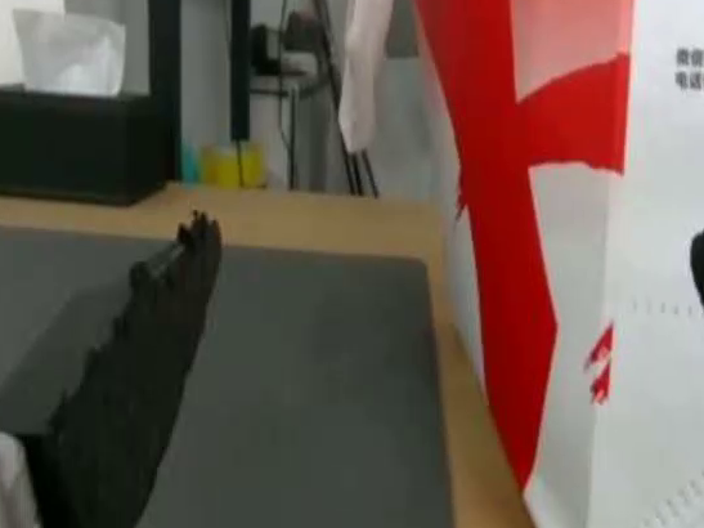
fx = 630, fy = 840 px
line length the red-and-white takeout bag at pixel [689, 174] to the point at [582, 89] (mm) = 44
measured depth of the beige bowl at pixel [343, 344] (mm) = Can't see any beige bowl.
distance from camera to the point at [339, 411] (mm) = 376
the point at [57, 371] observed depth (mm) = 84
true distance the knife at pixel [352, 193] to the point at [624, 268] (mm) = Not in this picture.
